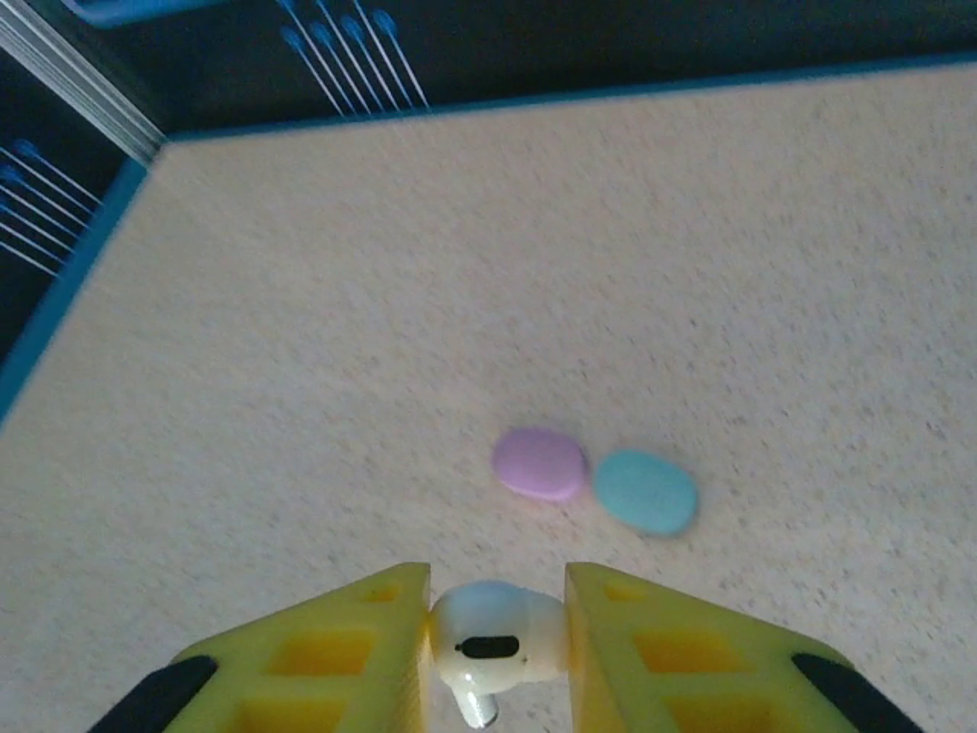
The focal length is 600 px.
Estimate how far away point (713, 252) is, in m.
0.42
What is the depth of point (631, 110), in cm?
50.2
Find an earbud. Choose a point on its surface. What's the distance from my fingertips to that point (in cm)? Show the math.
Where the fingertips would meet: at (499, 594), depth: about 9.3 cm
Earbud: at (496, 632), depth: about 8.3 cm
Forward = object depth - fingertip depth = 8.3 - 9.3 = -1.0 cm
Right of the fingertips: about -0.1 cm
Down from the fingertips: about 0.1 cm
Total distance = sqrt(forward^2 + right^2 + down^2) = sqrt((-1.0)^2 + (-0.1)^2 + 0.1^2) = 1.0 cm
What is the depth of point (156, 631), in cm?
44.0
